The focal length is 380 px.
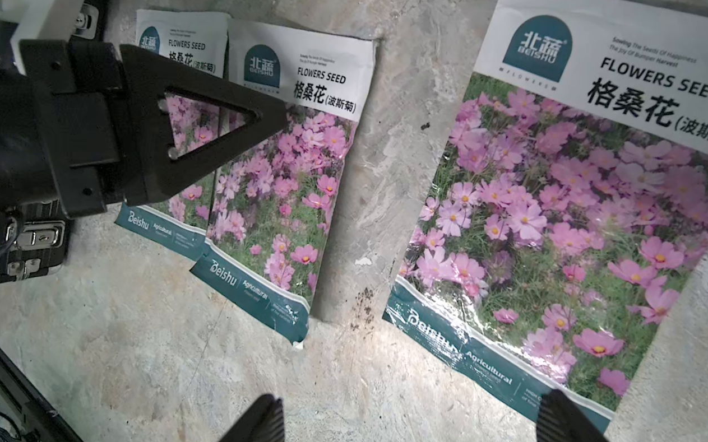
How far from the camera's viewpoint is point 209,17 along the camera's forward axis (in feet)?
0.912

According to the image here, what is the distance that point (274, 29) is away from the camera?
242mm

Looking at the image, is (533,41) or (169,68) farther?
(169,68)

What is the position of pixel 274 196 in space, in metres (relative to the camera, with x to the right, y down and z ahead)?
(-0.048, -0.015, 0.249)

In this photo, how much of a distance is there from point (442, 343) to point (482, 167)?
3.38 inches

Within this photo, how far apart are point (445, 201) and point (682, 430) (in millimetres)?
128

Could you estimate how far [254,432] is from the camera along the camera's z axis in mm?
86

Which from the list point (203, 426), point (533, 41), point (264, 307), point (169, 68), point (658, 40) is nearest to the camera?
point (658, 40)

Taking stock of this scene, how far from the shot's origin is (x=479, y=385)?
18.4 cm

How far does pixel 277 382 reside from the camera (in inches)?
10.52

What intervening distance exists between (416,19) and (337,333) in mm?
171

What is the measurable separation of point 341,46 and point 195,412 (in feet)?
0.924

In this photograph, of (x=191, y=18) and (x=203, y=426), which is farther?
(x=203, y=426)

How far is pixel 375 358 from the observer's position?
22.0 cm

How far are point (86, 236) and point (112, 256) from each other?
49 mm

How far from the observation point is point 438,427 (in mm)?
200

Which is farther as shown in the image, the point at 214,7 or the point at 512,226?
the point at 214,7

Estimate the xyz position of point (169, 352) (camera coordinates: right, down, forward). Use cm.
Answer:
(-14.8, 9.9, 34.0)

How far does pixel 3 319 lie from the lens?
54.9cm

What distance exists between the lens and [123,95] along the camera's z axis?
0.592 feet

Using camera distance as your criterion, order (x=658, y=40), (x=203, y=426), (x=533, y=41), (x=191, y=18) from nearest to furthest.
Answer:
(x=658, y=40), (x=533, y=41), (x=191, y=18), (x=203, y=426)

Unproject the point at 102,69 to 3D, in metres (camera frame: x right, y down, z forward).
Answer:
(-0.105, -0.061, 0.172)

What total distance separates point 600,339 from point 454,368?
6.9cm
